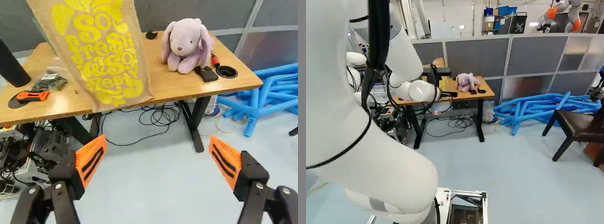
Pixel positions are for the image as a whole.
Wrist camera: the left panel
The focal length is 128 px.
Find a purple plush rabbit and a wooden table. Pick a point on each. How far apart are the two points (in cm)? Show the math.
Purple plush rabbit: pixel (187, 47), depth ≈ 47.0 cm
Wooden table: pixel (196, 89), depth ≈ 49.7 cm
Gap in the image plane ≈ 15.5 cm
Depth gap = 49.7 - 47.0 = 2.7 cm
Total distance = sqrt(gap in the image plane^2 + depth gap^2) = sqrt(15.5^2 + 2.7^2) = 15.7 cm
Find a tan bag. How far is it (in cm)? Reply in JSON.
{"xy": [96, 42], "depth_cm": 29.9}
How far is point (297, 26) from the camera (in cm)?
106.8
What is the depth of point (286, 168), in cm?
96.7
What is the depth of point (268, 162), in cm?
99.8
